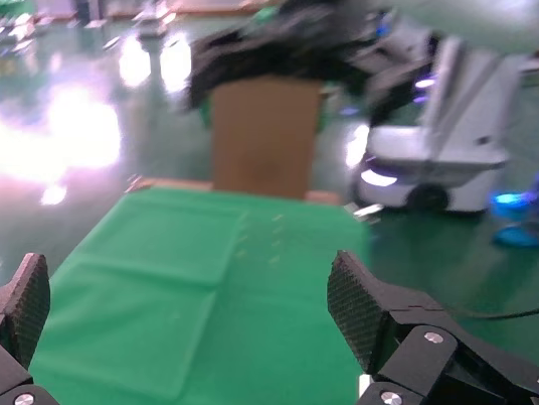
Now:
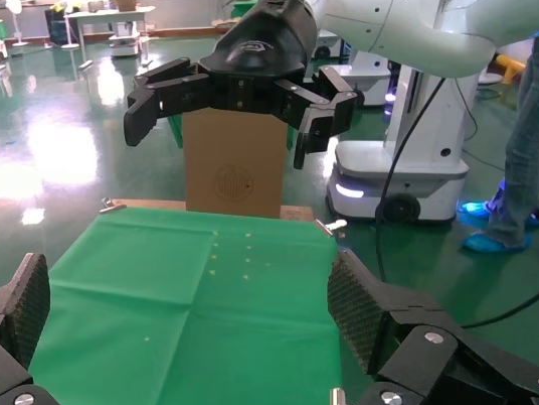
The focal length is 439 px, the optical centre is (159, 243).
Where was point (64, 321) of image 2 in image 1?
[90, 296]
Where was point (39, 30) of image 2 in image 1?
[63, 9]
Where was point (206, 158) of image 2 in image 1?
[233, 140]
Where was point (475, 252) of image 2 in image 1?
[507, 245]
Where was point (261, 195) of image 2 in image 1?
[288, 180]
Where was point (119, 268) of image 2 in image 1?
[145, 246]
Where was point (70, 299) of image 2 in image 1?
[96, 276]
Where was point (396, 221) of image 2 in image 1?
[427, 210]
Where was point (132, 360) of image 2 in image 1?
[159, 337]
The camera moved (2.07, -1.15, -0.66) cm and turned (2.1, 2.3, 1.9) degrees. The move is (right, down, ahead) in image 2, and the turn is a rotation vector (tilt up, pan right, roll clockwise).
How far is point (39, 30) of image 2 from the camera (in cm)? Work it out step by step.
Same point in image 1: (63, 9)
Lens distortion: small
Without the rotation = (63, 9) rotated by (-2.1, -2.3, -1.9) degrees = (39, 31)
Shift in y = 31 - 30 = 1 px, too small to triangulate
Depth ~ 605.9 cm
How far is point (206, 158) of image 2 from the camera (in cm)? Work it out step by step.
Same point in image 1: (233, 140)
Lens distortion: small
Without the rotation = (233, 140) rotated by (-2.1, -2.3, -1.9) degrees = (211, 155)
Shift in x = 211 - 206 = 5 px, too small to triangulate
Depth ~ 166.7 cm
